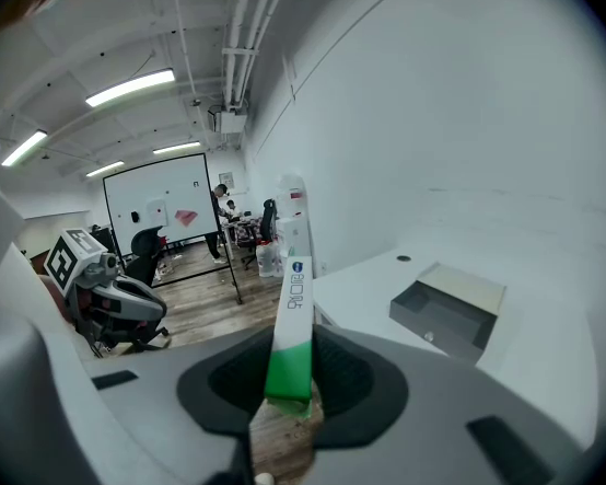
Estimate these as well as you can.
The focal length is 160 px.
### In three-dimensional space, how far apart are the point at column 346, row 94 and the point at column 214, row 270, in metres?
2.004

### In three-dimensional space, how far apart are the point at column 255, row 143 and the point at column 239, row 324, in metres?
3.137

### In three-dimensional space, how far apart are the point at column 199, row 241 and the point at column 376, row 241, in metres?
4.802

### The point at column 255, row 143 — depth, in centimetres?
291.1

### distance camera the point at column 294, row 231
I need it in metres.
1.646

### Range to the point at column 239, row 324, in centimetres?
135.9

